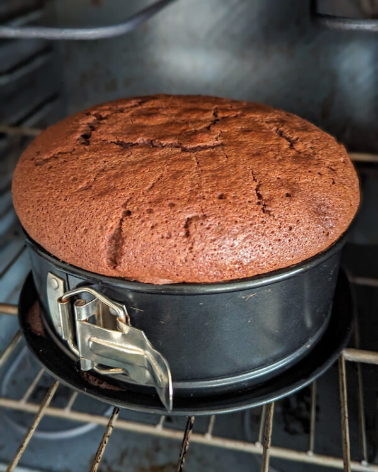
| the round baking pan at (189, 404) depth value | 524 millimetres |
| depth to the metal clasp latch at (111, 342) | 500 millimetres |
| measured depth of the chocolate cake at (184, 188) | 510 millimetres |
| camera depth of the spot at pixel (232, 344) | 517 millimetres |
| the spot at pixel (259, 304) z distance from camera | 507 millimetres |
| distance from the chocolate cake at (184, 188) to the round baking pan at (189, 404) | 148 millimetres |
